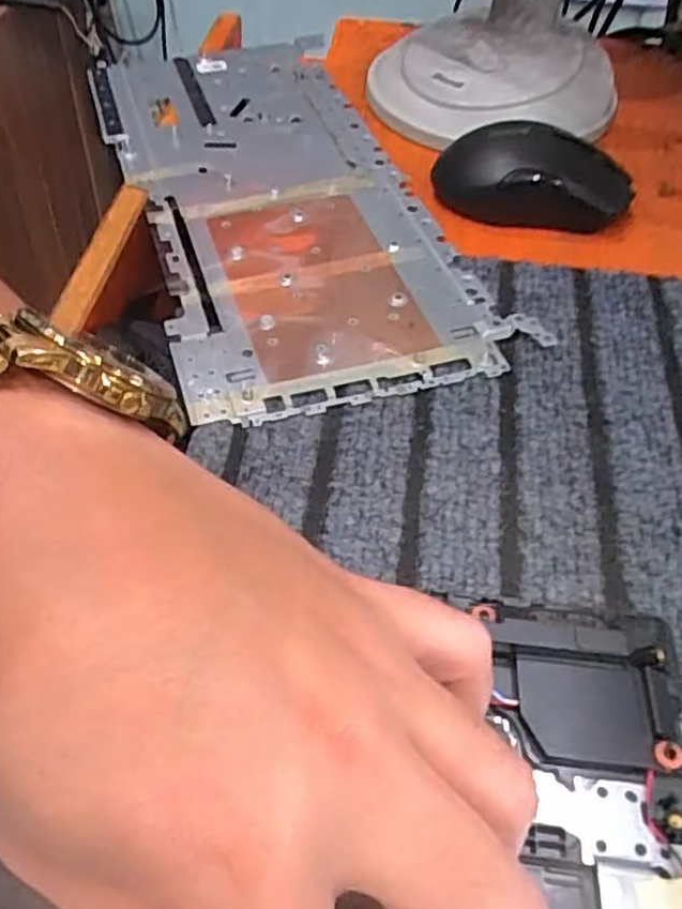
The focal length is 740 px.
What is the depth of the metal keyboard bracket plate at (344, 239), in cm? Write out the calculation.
Opposite edges: (270, 45), (376, 398)
Actual size ≈ 20.7 cm
Apparent size = √((376 − 270)² + (398 − 45)²) = 369 px
Distance = focal length × actual size ÷ apparent size = 740 × 20.7 ÷ 369 = 41.5 cm
